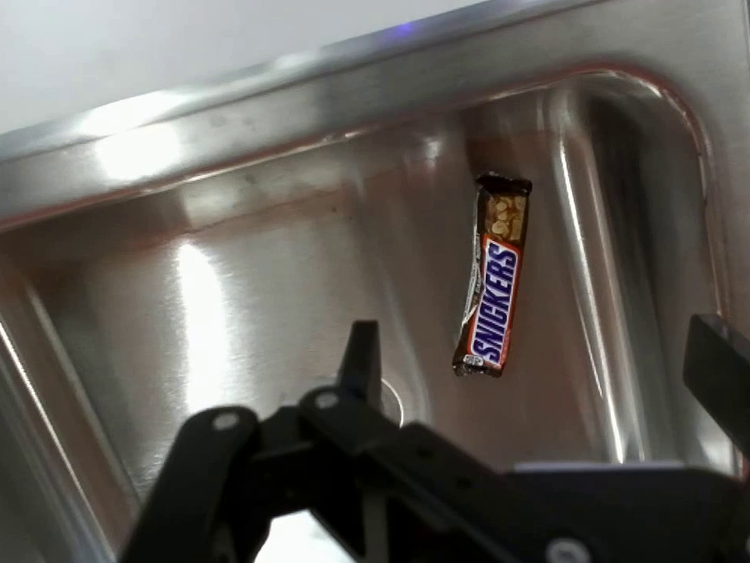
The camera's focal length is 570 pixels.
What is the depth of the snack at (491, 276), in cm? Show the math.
Real size ~ 12.8 cm
Edges: (479, 373), (505, 176)
Apparent size = sqrt((505 - 479)**2 + (373 - 176)**2) = 199 px
Depth = focal length * real size / apparent size = 570 * 12.8 / 199 = 36.7 cm
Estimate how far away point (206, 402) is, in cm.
39.0
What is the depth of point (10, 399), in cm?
33.9
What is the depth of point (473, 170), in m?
0.35
